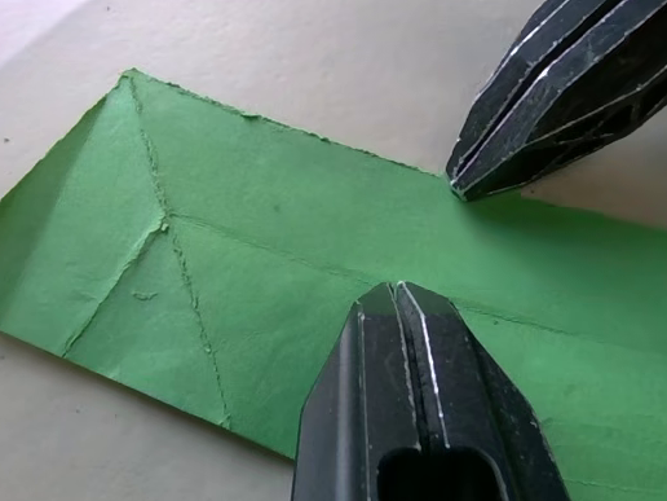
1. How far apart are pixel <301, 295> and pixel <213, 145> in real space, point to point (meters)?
Straight line: 0.042 meters.
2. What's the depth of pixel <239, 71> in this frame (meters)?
0.132 meters or so.
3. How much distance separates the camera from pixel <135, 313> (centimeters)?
Looks like 9.5 centimeters.
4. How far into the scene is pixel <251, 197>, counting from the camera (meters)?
Pixel <251, 197> sits about 0.110 meters away.
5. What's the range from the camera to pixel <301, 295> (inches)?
3.9 inches or so.
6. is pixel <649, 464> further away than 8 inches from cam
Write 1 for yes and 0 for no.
0
